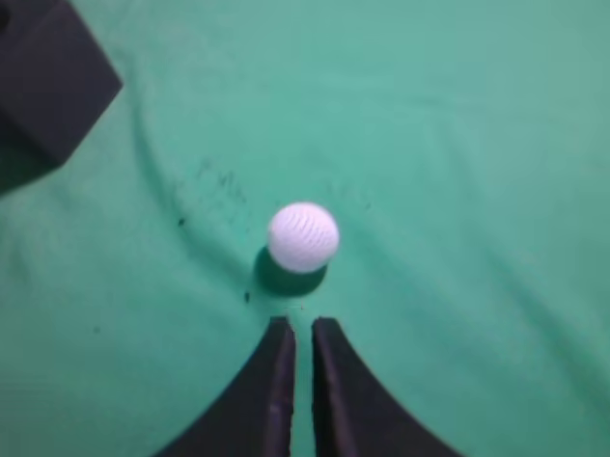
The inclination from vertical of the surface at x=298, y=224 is 86 degrees.
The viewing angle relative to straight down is 27 degrees.
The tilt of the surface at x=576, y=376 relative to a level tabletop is 0 degrees.
